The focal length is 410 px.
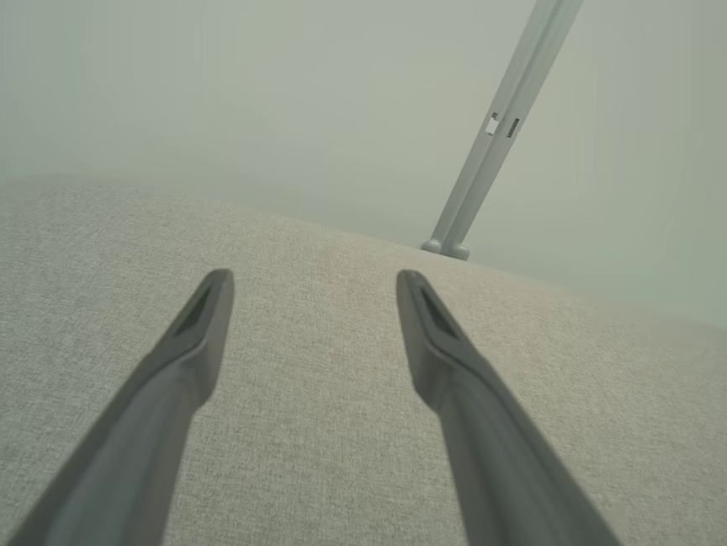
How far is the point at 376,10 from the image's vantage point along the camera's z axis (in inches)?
23.69

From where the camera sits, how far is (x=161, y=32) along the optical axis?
22.48 inches

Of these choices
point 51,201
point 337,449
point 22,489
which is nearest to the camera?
point 22,489

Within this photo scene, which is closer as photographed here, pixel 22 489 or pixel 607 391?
pixel 22 489

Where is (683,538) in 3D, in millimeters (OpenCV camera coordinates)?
(189, 157, 263)

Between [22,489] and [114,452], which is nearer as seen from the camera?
[114,452]

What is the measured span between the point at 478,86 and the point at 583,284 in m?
0.49

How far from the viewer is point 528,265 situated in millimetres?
898

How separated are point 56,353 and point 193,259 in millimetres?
130

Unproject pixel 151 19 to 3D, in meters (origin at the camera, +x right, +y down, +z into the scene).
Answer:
(-0.315, -0.383, 0.560)

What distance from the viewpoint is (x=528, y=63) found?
0.68 metres

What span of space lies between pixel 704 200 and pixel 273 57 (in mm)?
847

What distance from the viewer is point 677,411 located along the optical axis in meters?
0.36

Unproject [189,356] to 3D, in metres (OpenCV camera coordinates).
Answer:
(-0.035, 0.017, 0.079)

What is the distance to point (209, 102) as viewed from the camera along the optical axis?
0.64m

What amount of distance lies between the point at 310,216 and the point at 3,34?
22.73 inches

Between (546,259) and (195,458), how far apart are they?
84.1cm

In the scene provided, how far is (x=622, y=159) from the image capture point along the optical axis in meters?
0.79

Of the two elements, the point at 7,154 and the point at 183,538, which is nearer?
the point at 183,538

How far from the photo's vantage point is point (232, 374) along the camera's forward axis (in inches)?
9.64

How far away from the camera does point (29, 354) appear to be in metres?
0.21

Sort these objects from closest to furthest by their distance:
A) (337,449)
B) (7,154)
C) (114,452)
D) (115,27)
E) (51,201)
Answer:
(114,452) < (337,449) < (51,201) < (115,27) < (7,154)

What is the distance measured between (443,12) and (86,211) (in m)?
0.57
